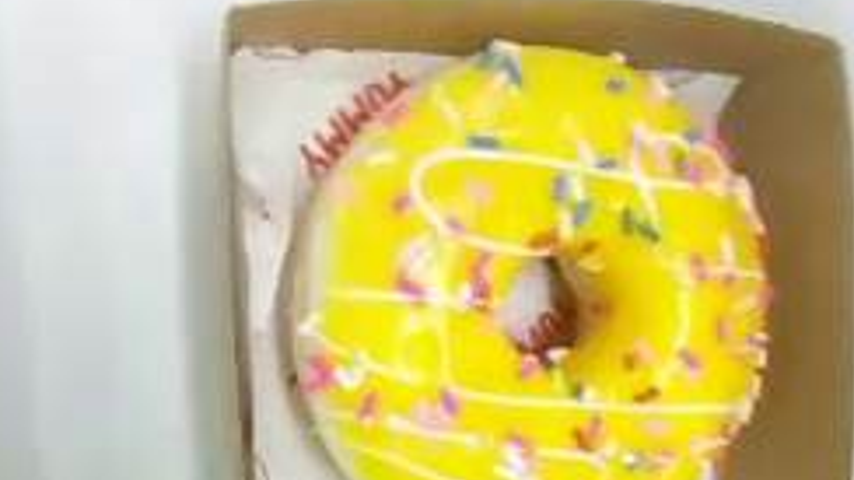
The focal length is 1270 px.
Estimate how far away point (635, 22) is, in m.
0.223
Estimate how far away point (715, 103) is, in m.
0.255
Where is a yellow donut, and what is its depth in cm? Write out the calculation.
Pixel: (505, 453)
Endpoints: (336, 460), (727, 147)
Size in pixels = sqrt((727 - 336)^2 + (460 - 147)^2) = 501 px
Real size: about 9.2 cm
Depth = focal length * real size / size in pixels = 1270 * 9.2 / 501 = 23.3 cm
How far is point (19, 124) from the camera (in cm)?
20.8
